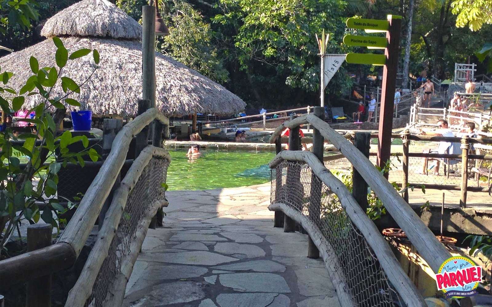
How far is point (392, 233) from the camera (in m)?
5.27
